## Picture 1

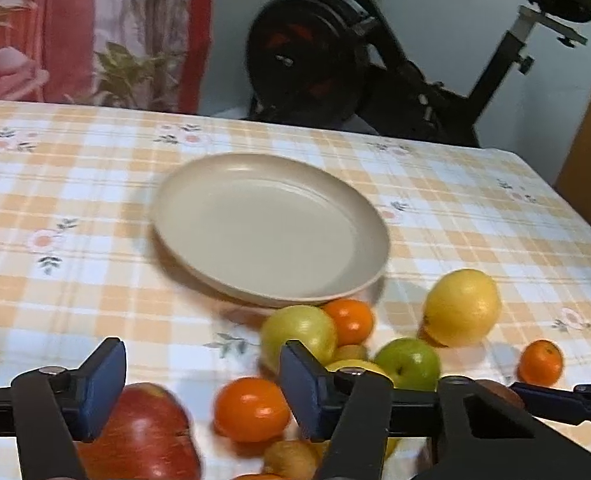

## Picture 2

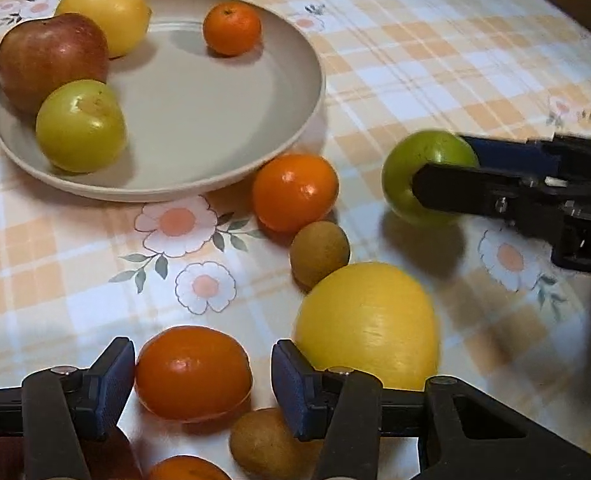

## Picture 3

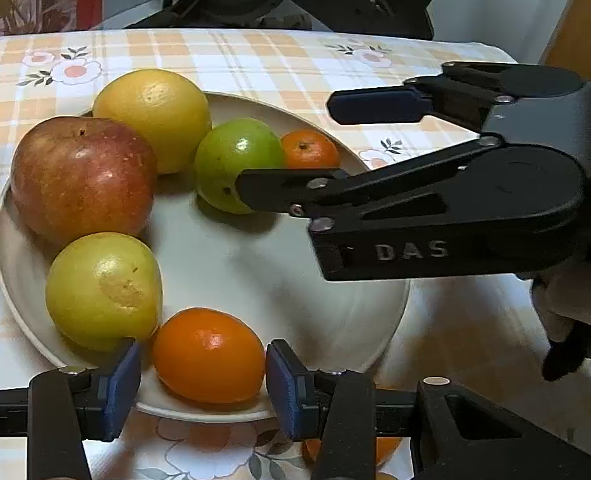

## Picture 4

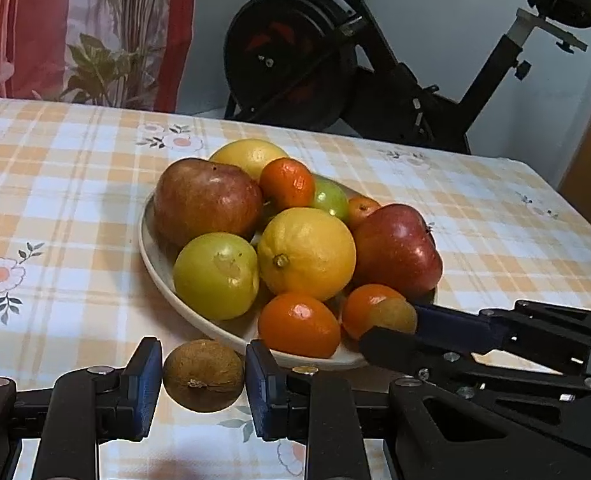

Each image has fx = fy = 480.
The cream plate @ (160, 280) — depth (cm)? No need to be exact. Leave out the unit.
24
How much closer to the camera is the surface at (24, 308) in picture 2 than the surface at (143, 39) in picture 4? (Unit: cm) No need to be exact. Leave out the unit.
69
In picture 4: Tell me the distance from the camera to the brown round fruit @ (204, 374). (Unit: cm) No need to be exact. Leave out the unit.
14
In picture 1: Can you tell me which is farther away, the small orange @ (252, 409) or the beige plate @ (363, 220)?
beige plate
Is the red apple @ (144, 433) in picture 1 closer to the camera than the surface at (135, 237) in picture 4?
yes
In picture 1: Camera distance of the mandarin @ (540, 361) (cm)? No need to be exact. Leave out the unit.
32
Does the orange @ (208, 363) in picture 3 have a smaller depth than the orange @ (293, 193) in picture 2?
yes
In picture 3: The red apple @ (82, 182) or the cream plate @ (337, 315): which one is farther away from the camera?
cream plate
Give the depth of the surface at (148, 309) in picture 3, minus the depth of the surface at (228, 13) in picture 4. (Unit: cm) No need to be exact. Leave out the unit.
-137
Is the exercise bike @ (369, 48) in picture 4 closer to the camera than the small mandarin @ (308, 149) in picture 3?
no
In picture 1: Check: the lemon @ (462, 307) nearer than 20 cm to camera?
no
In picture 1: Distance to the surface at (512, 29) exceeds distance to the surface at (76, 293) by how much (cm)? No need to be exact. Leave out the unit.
79
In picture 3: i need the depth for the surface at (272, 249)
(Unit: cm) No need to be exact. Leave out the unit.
24
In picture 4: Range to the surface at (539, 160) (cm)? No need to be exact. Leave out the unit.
139
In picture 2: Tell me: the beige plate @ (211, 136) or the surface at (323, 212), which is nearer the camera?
surface at (323, 212)
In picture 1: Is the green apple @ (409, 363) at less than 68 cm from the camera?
yes
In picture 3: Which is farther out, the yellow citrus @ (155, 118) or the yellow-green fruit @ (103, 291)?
yellow citrus
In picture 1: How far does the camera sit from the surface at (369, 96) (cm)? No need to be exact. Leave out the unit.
146
